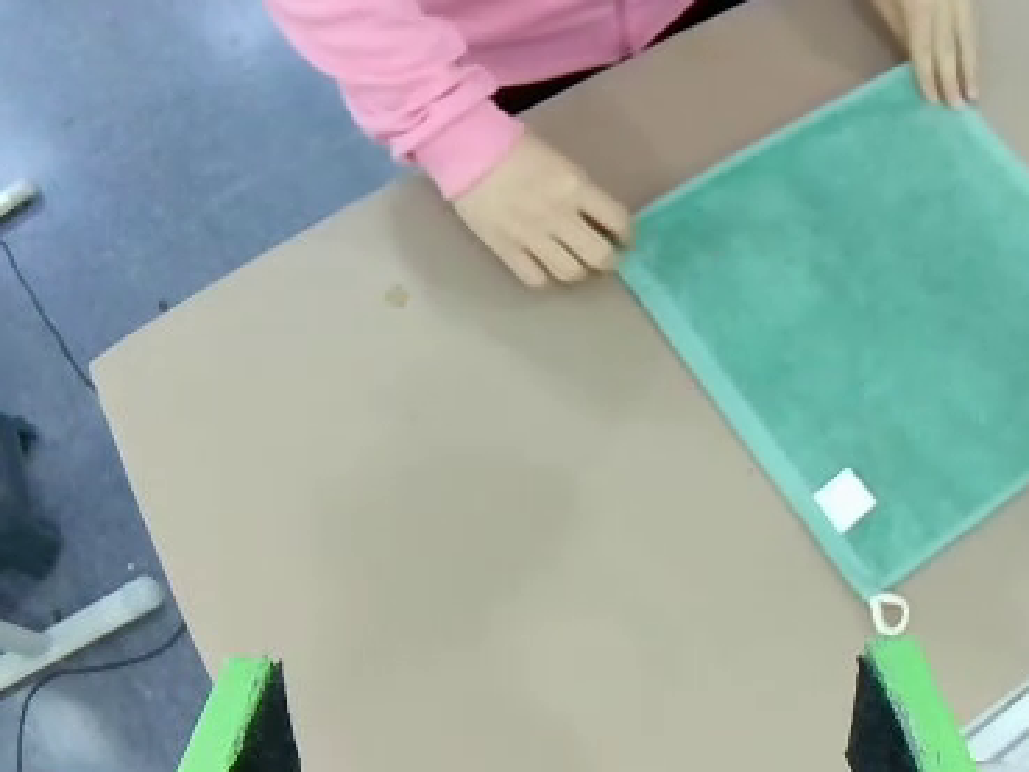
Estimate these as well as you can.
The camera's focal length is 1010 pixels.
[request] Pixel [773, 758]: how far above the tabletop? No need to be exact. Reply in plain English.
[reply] It's 0 cm up.
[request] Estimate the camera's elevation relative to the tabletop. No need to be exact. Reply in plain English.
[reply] The camera is at 68 cm.
